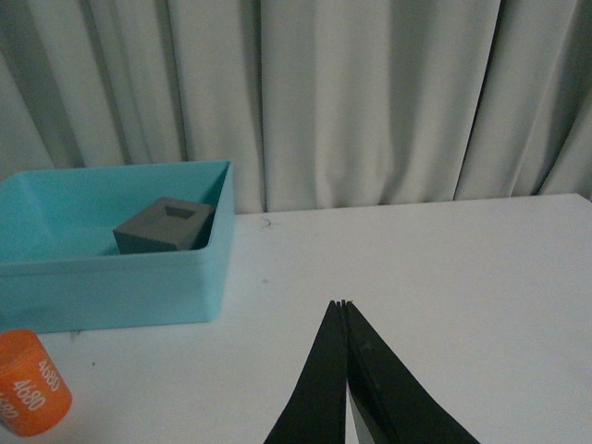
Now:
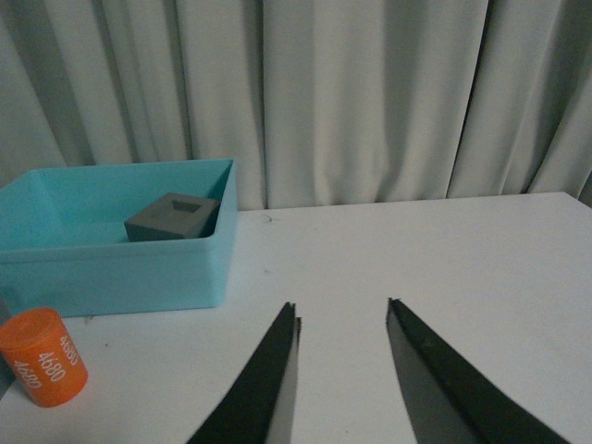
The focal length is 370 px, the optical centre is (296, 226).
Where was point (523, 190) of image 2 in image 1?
[534, 191]
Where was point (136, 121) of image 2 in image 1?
[127, 121]
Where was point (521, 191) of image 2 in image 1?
[532, 192]
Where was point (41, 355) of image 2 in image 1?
[16, 383]
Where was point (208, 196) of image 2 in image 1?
[203, 201]
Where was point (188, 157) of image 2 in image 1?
[182, 158]
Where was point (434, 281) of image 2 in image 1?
[443, 292]
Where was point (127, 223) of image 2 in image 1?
[116, 231]
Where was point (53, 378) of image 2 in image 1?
[31, 407]
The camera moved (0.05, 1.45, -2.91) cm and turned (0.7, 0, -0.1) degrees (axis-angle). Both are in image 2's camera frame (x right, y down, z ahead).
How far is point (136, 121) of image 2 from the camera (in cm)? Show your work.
Same point in image 1: (127, 121)
Lens distortion: small
With the camera's turn undone = (127, 121) rotated by (-0.7, 0, 0.1) degrees = (128, 126)
Disparity in x = 128 - 136 = -8 px, too small to triangulate
Estimated depth ≈ 55.0 cm
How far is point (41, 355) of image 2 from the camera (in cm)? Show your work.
Same point in image 1: (16, 383)
Lens distortion: small
With the camera's turn undone = (16, 383) rotated by (-0.7, 0, 0.1) degrees = (14, 388)
Disparity in y = 388 - 355 = 33 px
Pixels from centre = 388 - 226 = 162 px
Depth = (focal length · move down - pixels from centre · move ahead) / disparity = (370 · 1.45 - 162 · (-2.91)) / 33 = (536.5 - (-471.42)) / 33 = 1007.92 / 33 = 30.5 cm
